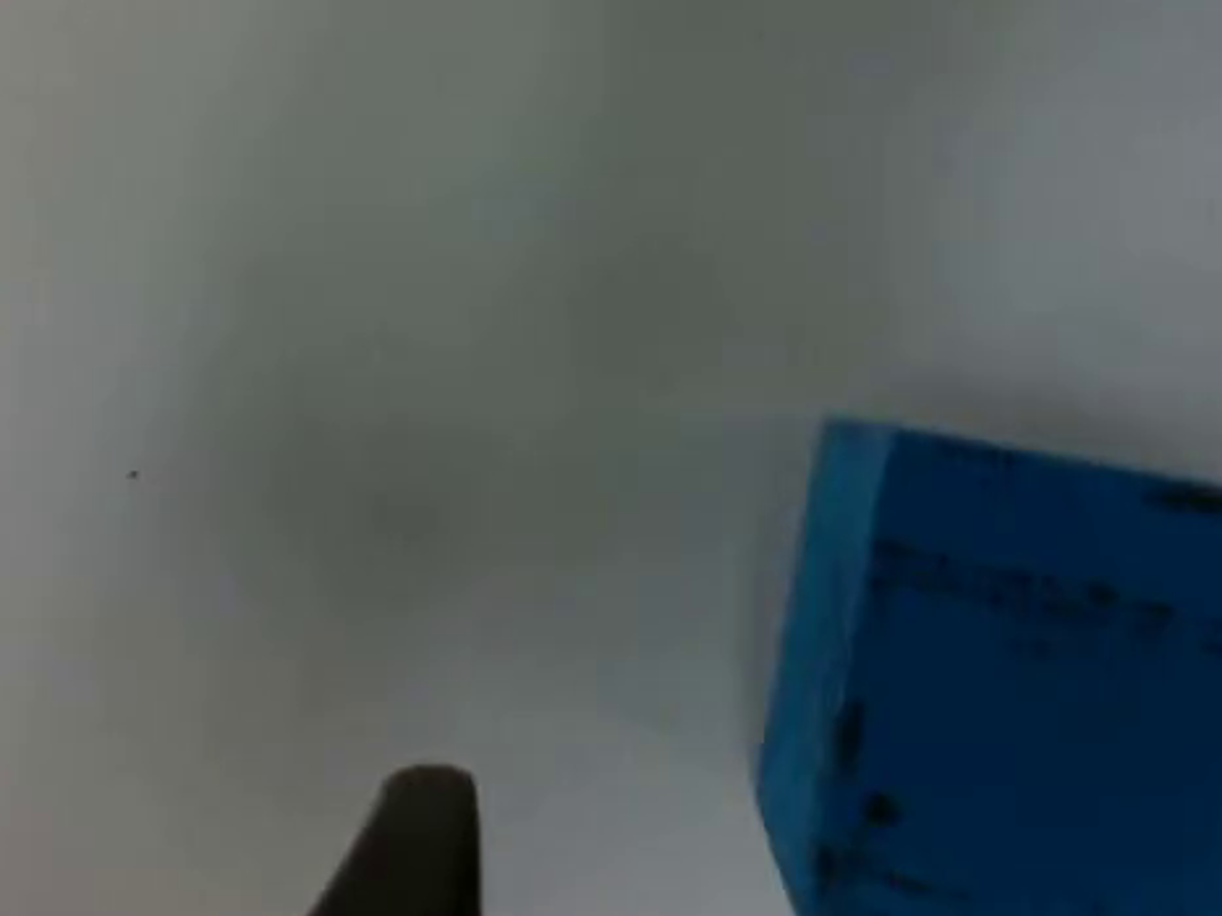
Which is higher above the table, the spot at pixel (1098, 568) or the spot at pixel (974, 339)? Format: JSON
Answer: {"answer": "spot at pixel (1098, 568)"}
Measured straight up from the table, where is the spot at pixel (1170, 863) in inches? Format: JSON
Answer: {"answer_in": 2.1}
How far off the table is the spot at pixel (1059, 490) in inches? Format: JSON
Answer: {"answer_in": 2.1}
